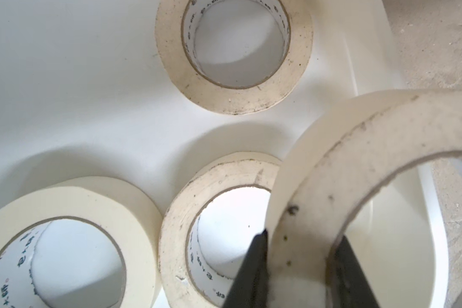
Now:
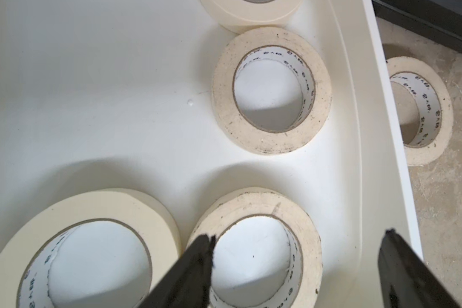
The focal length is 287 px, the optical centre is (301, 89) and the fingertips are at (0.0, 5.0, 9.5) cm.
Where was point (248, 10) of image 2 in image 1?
out of view
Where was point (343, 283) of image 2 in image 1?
[355, 241]
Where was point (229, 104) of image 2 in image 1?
[182, 63]
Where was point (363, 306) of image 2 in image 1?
[380, 265]
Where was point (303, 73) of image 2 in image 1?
[275, 6]
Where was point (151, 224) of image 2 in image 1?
[113, 215]
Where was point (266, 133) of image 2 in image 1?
[234, 90]
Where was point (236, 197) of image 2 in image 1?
[208, 171]
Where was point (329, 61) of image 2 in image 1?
out of view
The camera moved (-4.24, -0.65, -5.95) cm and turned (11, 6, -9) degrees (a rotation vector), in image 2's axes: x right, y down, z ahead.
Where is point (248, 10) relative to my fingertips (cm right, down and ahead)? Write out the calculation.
Same point in image 1: out of view, so can't triangulate
Depth by eye: about 28.3 cm
Right of the camera: about -5.3 cm
Down from the camera: about -7.4 cm
From the fingertips = (right, down, depth) - fingertips = (-5.3, -7.4, 28.3) - (0.0, 5.0, 9.5) = (-5.3, -12.4, 18.8) cm
Is that point where the fingertips would close? no
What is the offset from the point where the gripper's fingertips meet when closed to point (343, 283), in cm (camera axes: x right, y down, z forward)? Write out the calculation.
Same point in image 1: (355, 241)
Lens distortion: small
With the camera's turn undone = (355, 241) rotated by (-11, -6, 9) degrees = (298, 324)
Disparity in x = 298 - 343 = -45 px
Pixels from centre = 298 - 301 = -3 px
Depth = (focal length * move right - pixels from centre * move ahead) / disparity = (287 * (-4.24) - (-3) * (-5.95)) / (-45) = (-1216.88 - 17.85) / (-45) = -1234.73 / (-45) = 27.4 cm
Right of the camera: about 4.1 cm
Down from the camera: about 17.4 cm
From the fingertips = (right, down, depth) - fingertips = (4.1, 17.4, 27.4) - (0.0, 5.0, 9.5) = (4.1, 12.4, 17.9) cm
Is that point where the fingertips would close? no
